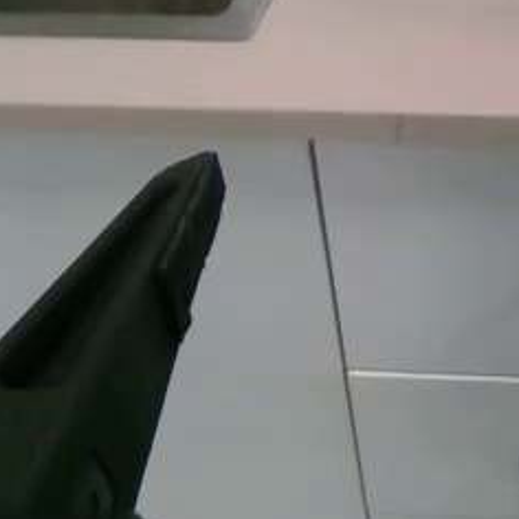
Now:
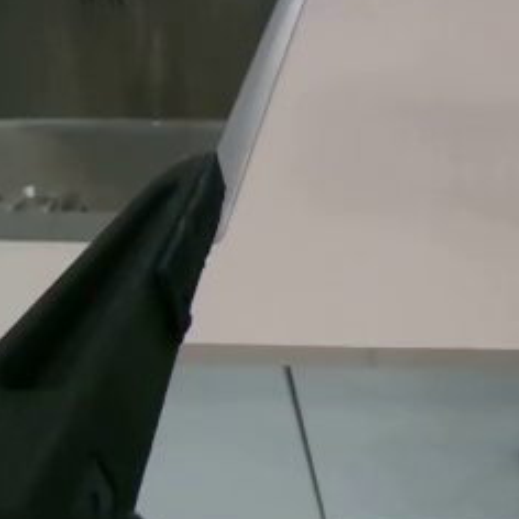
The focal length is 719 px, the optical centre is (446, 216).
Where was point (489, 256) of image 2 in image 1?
[515, 49]
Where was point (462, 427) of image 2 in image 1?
[486, 235]
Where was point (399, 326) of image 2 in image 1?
[425, 95]
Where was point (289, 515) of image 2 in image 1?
[310, 354]
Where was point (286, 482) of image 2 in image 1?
[309, 308]
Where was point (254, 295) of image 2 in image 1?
[282, 73]
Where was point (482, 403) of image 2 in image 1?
[507, 202]
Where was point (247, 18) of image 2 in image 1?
out of view
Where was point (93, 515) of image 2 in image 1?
on the gripper
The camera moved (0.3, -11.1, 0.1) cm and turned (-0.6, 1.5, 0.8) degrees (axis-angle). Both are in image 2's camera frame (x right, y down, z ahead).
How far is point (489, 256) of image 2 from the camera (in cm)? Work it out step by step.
Same point in image 1: (515, 49)
Lens distortion: small
Without the rotation = (515, 49) rotated by (0.6, -1.5, -0.8) degrees = (494, 41)
Parallax in y = 41 - 256 = -215 px
Pixels from centre = 41 - 216 = -175 px
Depth = (focal length * move down - pixels from centre * move ahead) / parallax = (719 * (-11.1) - (-175) * 0.1) / (-215) = (-7980.9 - (-17.5)) / (-215) = -7963.4 / (-215) = 37.0 cm
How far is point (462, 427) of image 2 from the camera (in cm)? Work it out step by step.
Same point in image 1: (486, 235)
Lens distortion: small
Without the rotation = (486, 235) rotated by (0.6, -1.5, -0.8) degrees = (467, 227)
Parallax in y = 227 - 427 = -200 px
Pixels from centre = 227 - 216 = 11 px
Depth = (focal length * move down - pixels from centre * move ahead) / parallax = (719 * (-11.1) - 11 * 0.1) / (-200) = (-7980.9 - 1.1) / (-200) = -7982 / (-200) = 39.9 cm
